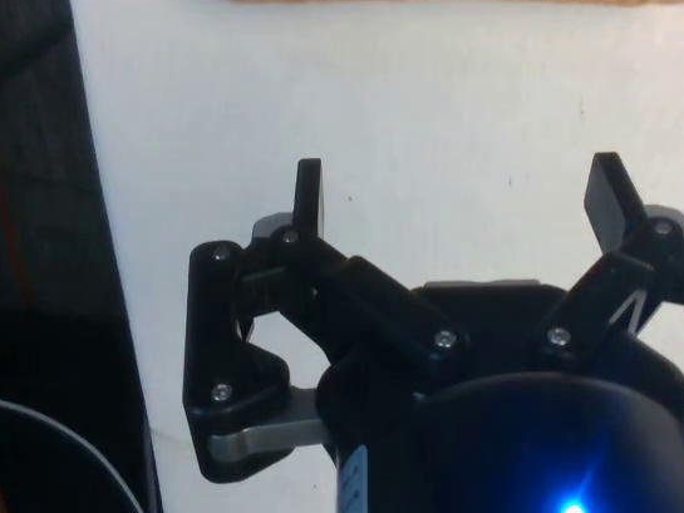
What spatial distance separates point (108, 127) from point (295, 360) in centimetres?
24.1

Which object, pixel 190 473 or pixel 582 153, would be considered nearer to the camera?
pixel 582 153

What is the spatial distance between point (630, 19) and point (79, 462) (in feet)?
3.414

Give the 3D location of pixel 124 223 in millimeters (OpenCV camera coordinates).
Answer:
(-166, -25, 592)

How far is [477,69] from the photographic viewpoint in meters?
0.492

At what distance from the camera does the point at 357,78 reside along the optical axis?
50.4 cm

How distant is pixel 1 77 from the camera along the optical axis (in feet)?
2.745

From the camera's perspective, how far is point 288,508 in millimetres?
760

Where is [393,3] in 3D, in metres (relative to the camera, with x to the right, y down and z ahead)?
(0.032, -0.156, 0.475)

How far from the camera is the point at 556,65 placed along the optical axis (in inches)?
19.11

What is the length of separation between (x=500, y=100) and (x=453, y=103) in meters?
0.030

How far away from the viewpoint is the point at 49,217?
1562mm

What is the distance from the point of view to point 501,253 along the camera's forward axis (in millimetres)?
568

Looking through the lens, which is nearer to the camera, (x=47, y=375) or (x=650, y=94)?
(x=650, y=94)

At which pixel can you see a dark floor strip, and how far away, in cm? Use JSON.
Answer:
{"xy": [34, 276], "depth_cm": 164.9}

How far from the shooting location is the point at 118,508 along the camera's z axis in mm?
1113

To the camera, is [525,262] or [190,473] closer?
[525,262]

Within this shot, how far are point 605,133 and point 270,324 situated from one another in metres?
0.299
